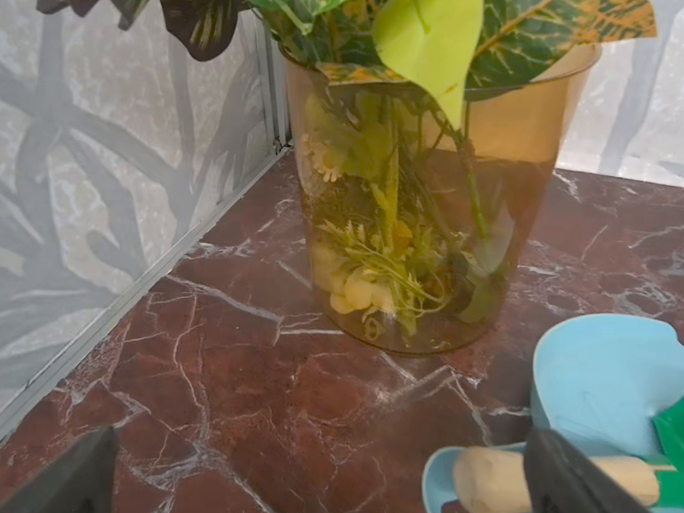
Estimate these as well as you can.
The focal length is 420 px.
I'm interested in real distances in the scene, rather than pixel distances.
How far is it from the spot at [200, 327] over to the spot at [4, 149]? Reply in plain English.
Around 16.9 cm.

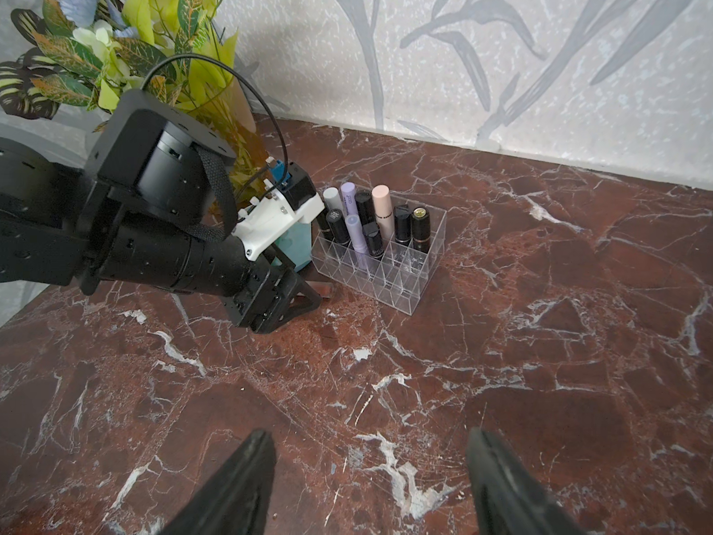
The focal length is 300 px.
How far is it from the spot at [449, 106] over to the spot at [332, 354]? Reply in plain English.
Around 43.0 cm.

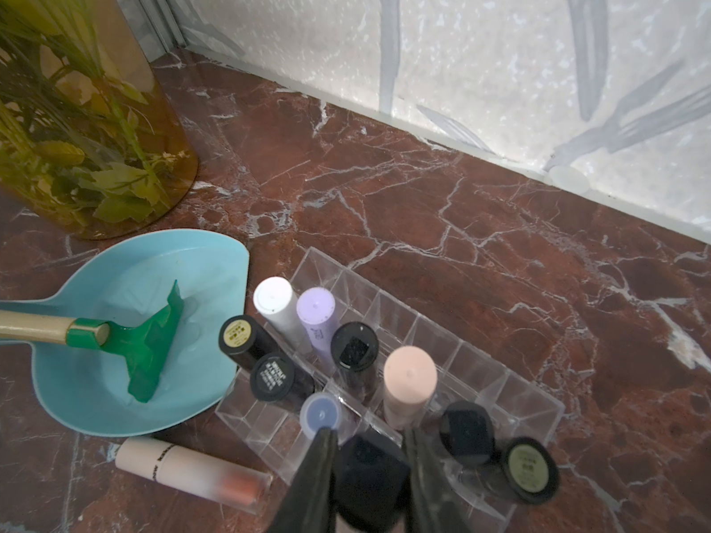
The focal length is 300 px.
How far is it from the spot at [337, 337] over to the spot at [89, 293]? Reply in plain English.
Around 23.4 cm.

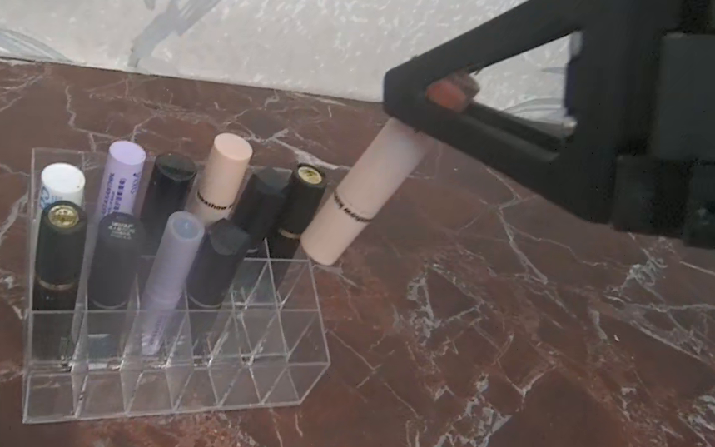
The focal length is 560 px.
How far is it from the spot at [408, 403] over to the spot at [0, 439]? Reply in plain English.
Around 22.3 cm.

